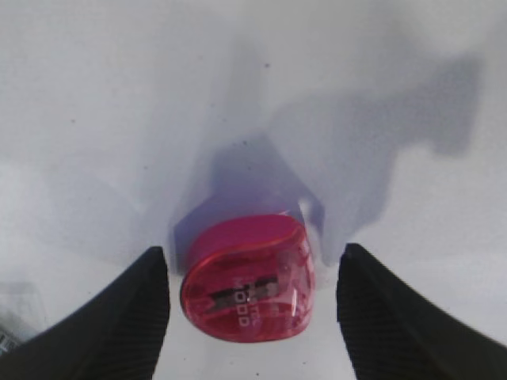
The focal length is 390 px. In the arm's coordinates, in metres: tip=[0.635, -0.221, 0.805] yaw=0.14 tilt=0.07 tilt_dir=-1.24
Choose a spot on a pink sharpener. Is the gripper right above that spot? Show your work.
Pink sharpener: pixel (246, 288)
Going straight down, the gripper lands at: (251, 256)
Error right in the picture ≈ -0.002 m
Error up in the picture ≈ -0.004 m
Picture right, in the arm's axes = (cos(yaw), sin(yaw)) = (cos(0.14), sin(0.14)) = (0.990, 0.140)
Picture up, in the arm's axes = (-sin(yaw), cos(yaw)) = (-0.140, 0.990)
Move = error right · picture right + error up · picture up = -0.002 · (0.990, 0.140) + (-0.004) · (-0.140, 0.990) = (-0.001, -0.004) m
New position = tip + move = (0.635, -0.221) + (-0.001, -0.004) = (0.634, -0.225) m
Length of the move = √((-0.001)² + (-0.004)²) = 0.004 m
Lined up (within 0.02 m)? 0.004 < 0.02, so yes
